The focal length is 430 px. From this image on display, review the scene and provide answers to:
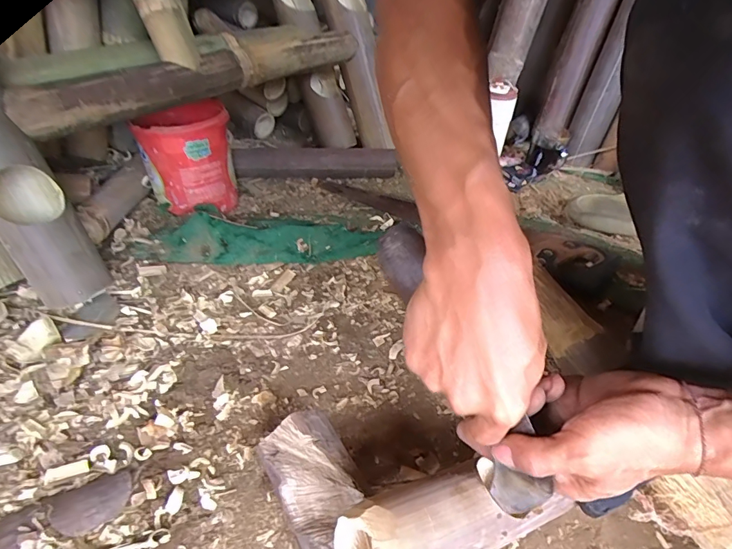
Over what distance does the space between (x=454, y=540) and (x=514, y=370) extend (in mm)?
136

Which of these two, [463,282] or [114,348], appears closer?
[463,282]

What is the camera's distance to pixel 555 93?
3.095 feet

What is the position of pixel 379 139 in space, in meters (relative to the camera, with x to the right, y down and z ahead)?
(0.028, -0.278, 0.887)

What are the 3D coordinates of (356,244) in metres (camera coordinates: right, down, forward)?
(-0.015, -0.045, 0.658)

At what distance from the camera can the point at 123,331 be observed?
19.74 inches

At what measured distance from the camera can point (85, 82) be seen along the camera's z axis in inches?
19.82

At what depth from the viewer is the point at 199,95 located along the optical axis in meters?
0.62

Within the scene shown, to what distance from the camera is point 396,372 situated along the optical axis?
504mm

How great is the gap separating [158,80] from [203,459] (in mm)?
472

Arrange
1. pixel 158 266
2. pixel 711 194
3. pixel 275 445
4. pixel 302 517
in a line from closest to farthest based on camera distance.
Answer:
pixel 711 194 → pixel 302 517 → pixel 275 445 → pixel 158 266

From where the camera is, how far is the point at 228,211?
0.71 m

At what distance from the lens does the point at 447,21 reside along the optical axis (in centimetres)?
27.1

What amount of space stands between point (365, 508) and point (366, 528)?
0.043 ft

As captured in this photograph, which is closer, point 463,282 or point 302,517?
point 463,282

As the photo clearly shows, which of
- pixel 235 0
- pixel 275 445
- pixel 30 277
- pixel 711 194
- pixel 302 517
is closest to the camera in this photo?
pixel 711 194

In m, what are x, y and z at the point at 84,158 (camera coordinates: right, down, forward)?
(-0.506, -0.209, 0.771)

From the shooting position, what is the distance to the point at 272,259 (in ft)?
2.05

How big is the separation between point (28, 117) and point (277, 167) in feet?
1.27

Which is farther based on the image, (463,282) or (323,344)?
(323,344)

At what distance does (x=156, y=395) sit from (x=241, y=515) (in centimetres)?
15.8

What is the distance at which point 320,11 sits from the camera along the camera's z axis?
3.341 feet

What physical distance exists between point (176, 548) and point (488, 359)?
1.025 feet
